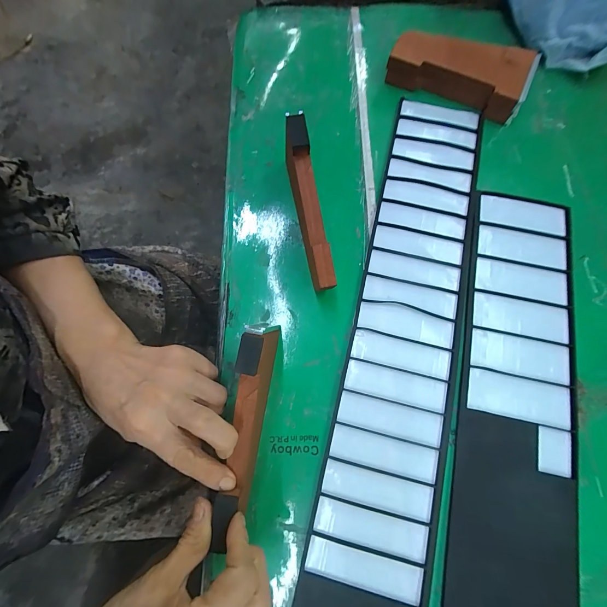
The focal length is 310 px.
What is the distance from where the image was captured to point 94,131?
1210mm

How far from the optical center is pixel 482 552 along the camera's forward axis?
242mm

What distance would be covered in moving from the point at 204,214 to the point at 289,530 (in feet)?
3.401

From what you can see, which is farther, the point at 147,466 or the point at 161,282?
the point at 161,282

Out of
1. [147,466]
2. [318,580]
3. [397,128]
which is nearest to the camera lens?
[318,580]

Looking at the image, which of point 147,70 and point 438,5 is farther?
point 147,70

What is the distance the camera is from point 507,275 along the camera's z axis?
0.993ft

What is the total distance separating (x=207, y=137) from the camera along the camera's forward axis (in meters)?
1.184

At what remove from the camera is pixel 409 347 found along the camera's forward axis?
28.2 cm

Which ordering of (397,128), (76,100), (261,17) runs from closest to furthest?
(397,128) < (261,17) < (76,100)

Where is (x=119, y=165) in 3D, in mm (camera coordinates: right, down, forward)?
(-682, -509, 1139)

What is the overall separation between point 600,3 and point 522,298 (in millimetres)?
342

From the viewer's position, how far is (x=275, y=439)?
26.8cm

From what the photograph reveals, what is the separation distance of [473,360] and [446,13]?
0.468 metres

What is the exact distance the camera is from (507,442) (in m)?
0.259

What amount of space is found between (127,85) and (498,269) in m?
1.581

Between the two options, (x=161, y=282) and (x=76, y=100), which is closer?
(x=161, y=282)

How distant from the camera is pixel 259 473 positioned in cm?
26.1

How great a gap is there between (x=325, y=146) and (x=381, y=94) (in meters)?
0.102

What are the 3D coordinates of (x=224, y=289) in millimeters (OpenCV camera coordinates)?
(-77, -14, 301)

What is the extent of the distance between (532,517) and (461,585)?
78mm

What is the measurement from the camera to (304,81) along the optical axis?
0.376 m

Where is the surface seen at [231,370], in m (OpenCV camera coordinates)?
(-0.067, 0.062, 0.284)
